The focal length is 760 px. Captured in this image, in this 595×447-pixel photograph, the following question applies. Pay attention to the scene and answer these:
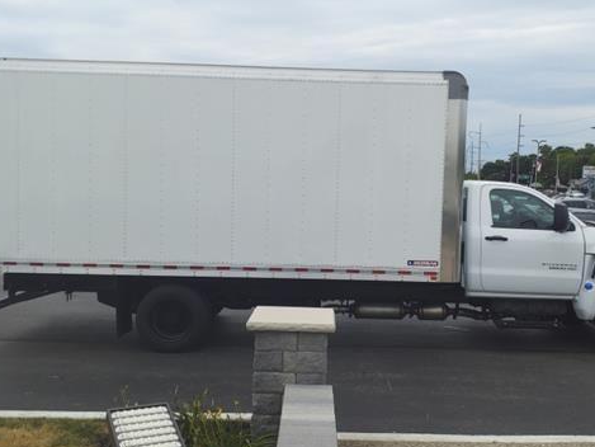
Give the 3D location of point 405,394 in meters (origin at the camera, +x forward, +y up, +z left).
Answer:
(7.90, -1.79, -1.13)

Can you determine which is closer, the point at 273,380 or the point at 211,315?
the point at 273,380

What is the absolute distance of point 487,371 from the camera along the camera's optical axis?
8967 millimetres

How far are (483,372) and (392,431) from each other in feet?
8.62

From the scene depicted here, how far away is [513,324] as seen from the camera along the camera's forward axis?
32.4 feet

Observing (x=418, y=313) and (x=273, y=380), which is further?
(x=418, y=313)

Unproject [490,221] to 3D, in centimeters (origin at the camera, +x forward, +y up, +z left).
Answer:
(972, 2, -249)

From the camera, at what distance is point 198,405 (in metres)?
5.64

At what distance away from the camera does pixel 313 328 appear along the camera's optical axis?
212 inches

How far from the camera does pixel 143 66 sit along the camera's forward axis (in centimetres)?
930

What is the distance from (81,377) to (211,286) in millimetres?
2030

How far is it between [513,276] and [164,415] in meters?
6.41

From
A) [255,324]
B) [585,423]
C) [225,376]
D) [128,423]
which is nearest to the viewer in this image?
[128,423]

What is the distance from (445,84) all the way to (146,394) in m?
4.96

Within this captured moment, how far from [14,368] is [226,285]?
8.79 feet

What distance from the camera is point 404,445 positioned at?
221 inches

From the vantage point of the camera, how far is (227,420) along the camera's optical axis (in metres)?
5.76

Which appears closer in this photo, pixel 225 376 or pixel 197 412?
pixel 197 412

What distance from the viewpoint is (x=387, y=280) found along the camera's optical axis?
933 centimetres

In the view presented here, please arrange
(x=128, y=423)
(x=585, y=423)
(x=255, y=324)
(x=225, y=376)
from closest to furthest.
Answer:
(x=128, y=423), (x=255, y=324), (x=585, y=423), (x=225, y=376)

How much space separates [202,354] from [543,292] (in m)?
4.47

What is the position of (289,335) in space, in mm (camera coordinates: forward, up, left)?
(5471, -811, 54)

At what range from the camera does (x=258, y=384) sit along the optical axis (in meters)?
5.51
